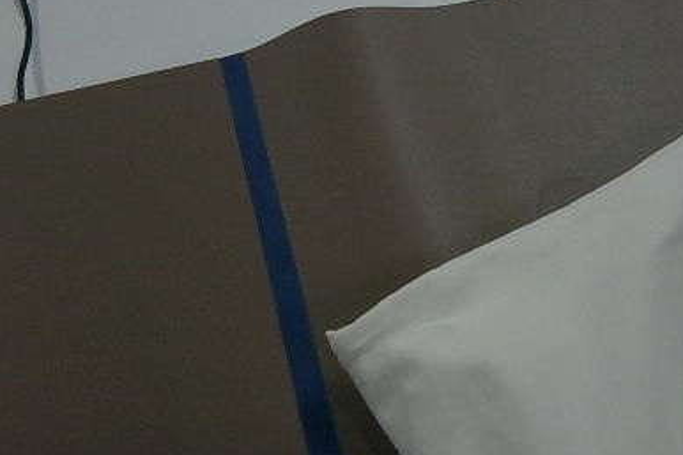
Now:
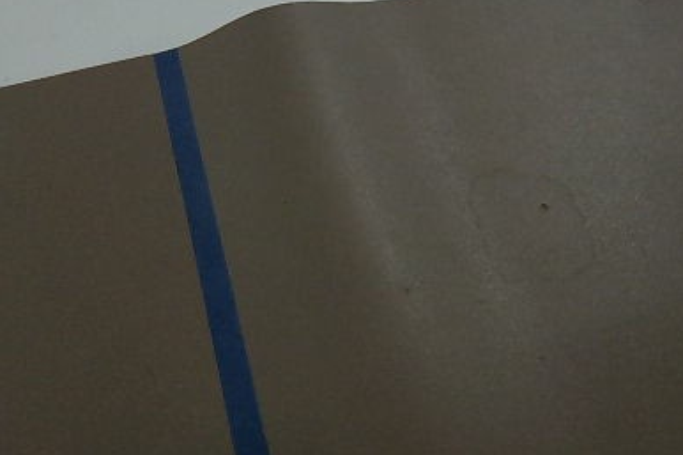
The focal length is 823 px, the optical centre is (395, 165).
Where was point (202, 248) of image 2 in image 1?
[272, 255]
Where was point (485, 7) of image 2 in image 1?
[551, 13]
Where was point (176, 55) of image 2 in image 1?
[243, 60]
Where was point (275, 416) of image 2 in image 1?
[348, 426]
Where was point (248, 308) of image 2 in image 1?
[320, 316]
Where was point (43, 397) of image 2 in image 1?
[119, 402]
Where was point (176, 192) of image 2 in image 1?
[245, 197]
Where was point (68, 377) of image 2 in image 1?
[143, 382]
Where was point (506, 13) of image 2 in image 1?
[572, 19]
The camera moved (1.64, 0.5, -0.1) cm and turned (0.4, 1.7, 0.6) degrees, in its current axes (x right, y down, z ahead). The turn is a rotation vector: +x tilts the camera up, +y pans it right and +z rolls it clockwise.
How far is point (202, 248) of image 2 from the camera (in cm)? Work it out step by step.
Match in image 1: (272, 255)
Lens distortion: small
With the camera's turn undone = (272, 255) rotated by (-0.4, -1.7, -0.6) degrees = (248, 263)
Shift in x = 248 − 202 = 46 px
Pixels from centre = 248 − 395 = -147 px
Depth = (focal length × move right − pixels from centre × move ahead) ÷ shift = (823 × 1.64 − (-147) × (-0.1)) ÷ 46 = (1349.72 − 14.7) ÷ 46 = 1335.02 ÷ 46 = 29.0 cm
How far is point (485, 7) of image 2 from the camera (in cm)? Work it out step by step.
Match in image 1: (551, 13)
Lens distortion: small
With the camera's turn undone = (551, 13) rotated by (-0.4, -1.7, -0.6) degrees = (524, 18)
Shift in x = 524 − 485 = 39 px
Pixels from centre = 524 − 395 = 129 px
Depth = (focal length × move right − pixels from centre × move ahead) ÷ shift = (823 × 1.64 − 129 × (-0.1)) ÷ 39 = (1349.72 − (-12.9)) ÷ 39 = 1362.62 ÷ 39 = 34.9 cm
